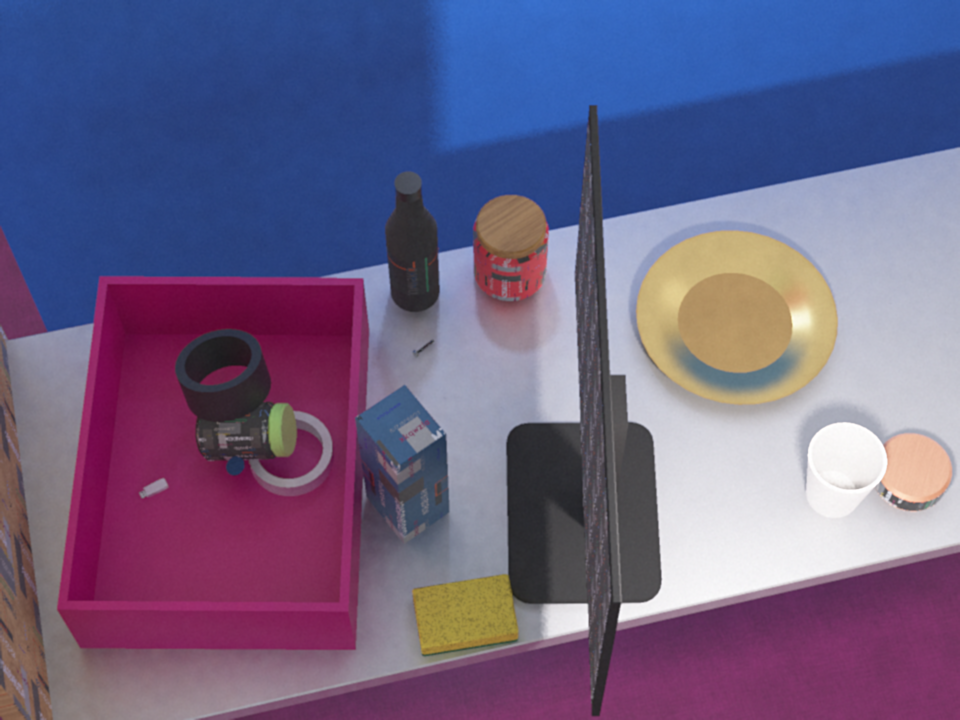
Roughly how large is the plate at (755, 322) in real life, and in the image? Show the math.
Physical span ≈ 23.7 cm
Endpoints: (639, 293), (834, 342)
Span in pixels = sqrt((834 - 639)^2 + (342 - 293)^2) = 201 px
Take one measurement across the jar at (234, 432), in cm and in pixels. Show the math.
Physical span ≈ 11.0 cm
Endpoints: (195, 435), (295, 428)
Span in pixels = sqrt((295 - 195)^2 + (435 - 428)^2) = 100 px
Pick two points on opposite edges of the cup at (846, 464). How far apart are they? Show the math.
Physical span ≈ 10.2 cm
Endpoints: (843, 515), (849, 424)
Span in pixels = sqrt((849 - 843)^2 + (515 - 424)^2) = 91 px
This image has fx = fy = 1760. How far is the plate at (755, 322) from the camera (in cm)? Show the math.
Distance = focal length * physical span / span in pixels = 1760 * 23.7 / 201 = 207.5 cm
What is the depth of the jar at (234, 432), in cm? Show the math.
Distance = focal length * physical span / span in pixels = 1760 * 11.0 / 100 = 193.6 cm
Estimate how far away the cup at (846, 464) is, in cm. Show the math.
Distance = focal length * physical span / span in pixels = 1760 * 10.2 / 91 = 197.3 cm
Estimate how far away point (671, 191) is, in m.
2.721
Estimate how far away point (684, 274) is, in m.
2.124
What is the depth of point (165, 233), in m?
2.498
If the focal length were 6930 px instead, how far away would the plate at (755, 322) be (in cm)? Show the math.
Distance = focal length * physical span / span in pixels = 6930 * 23.7 / 201 = 817.1 cm
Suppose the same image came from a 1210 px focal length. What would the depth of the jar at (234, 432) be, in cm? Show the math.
Distance = focal length * physical span / span in pixels = 1210 * 11.0 / 100 = 133.1 cm
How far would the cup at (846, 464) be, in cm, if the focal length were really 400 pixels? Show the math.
Distance = focal length * physical span / span in pixels = 400 * 10.2 / 91 = 44.8 cm
